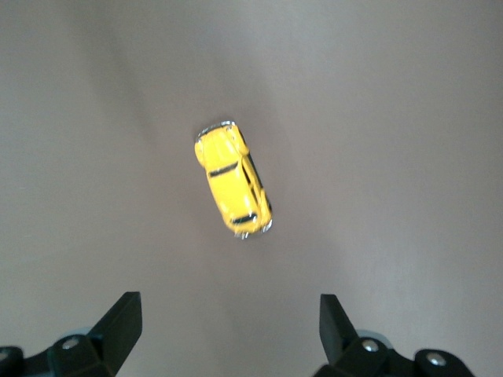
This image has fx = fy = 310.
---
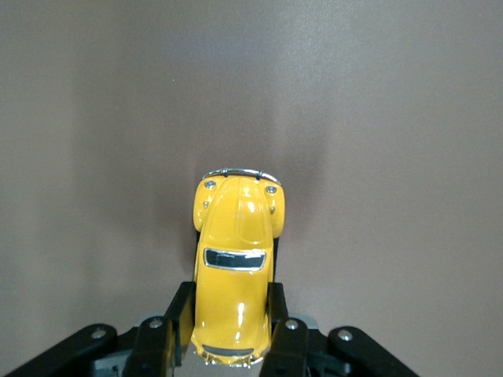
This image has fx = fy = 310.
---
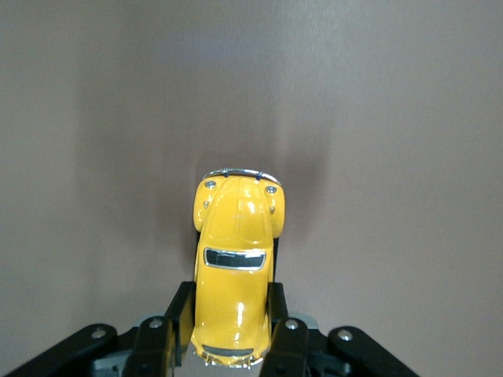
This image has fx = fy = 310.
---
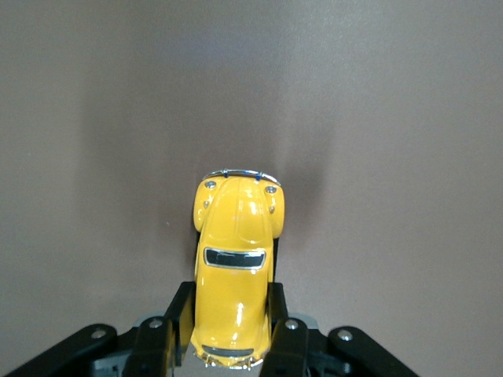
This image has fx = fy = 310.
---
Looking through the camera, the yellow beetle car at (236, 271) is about 6 inches away.
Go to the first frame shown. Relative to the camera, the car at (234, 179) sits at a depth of 11 inches.
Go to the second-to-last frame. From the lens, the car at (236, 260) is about 6 inches away.
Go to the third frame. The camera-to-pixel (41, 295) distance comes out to 7 inches.
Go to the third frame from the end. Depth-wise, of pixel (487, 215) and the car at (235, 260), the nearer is the car at (235, 260).
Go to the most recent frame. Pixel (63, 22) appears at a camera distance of 6 inches.
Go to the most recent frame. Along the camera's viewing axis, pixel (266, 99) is 7 inches out.
